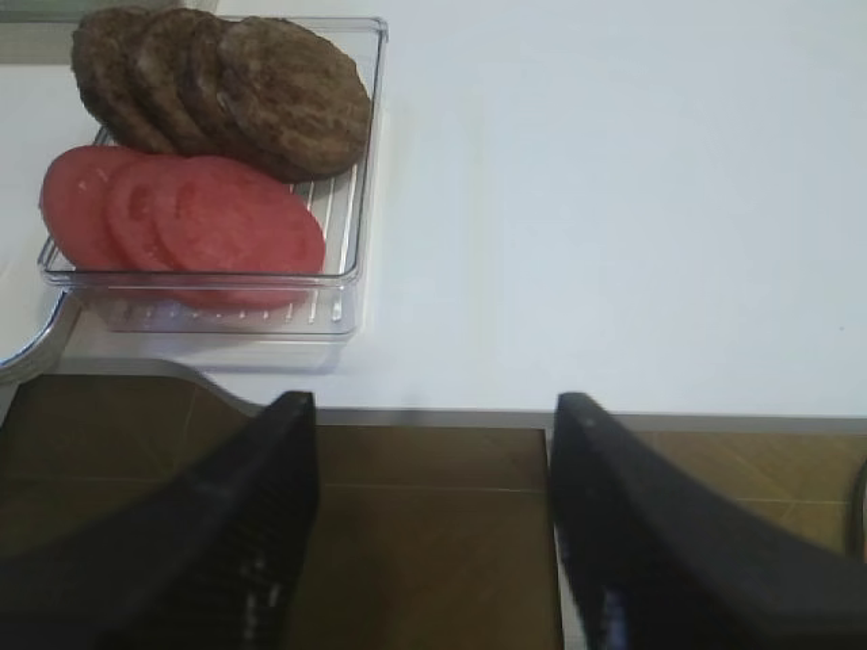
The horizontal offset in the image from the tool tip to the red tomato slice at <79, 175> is 15 cm left.
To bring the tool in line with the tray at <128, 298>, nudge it left.
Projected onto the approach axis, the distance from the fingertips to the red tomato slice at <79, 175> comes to 18 cm.
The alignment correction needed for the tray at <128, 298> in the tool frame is 13 cm left and 4 cm down.
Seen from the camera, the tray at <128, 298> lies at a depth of 29 cm.
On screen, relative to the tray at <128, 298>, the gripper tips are lower.
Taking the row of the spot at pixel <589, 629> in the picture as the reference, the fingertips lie above it.
